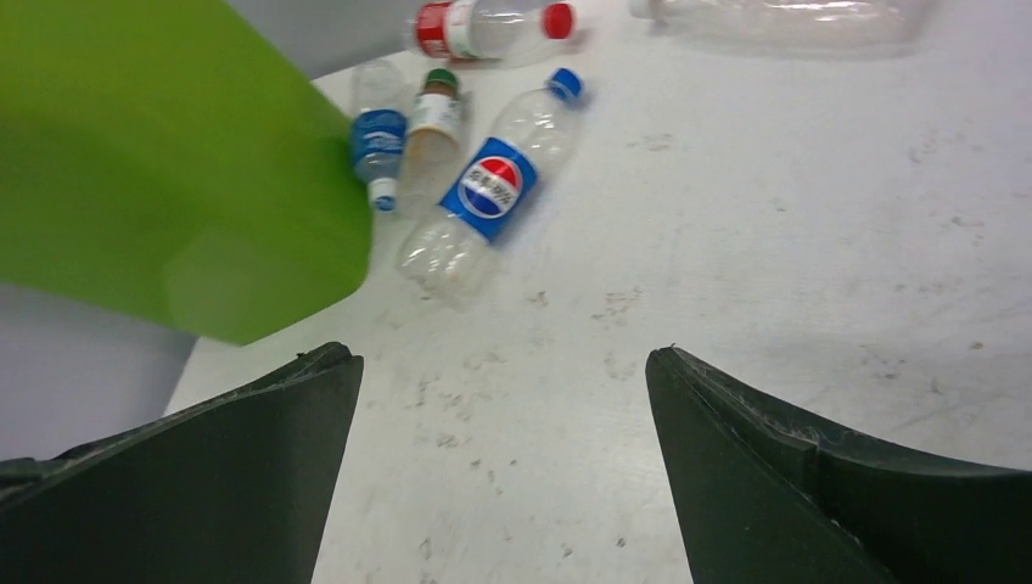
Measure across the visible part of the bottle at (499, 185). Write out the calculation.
Actual size ≈ 23.0 cm
Edges: (424, 288), (578, 78)
Size in pixels = √((578 - 424)² + (288 - 78)²) = 260 px
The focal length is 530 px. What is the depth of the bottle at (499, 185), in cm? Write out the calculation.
Distance from the camera = focal length × actual size / size in pixels = 530 × 23.0 / 260 = 46.9 cm
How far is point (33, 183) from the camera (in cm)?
36.6
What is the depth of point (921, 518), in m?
0.052
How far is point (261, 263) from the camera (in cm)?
49.2
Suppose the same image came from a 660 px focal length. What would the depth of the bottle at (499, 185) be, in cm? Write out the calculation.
Distance from the camera = focal length × actual size / size in pixels = 660 × 23.0 / 260 = 58.4 cm
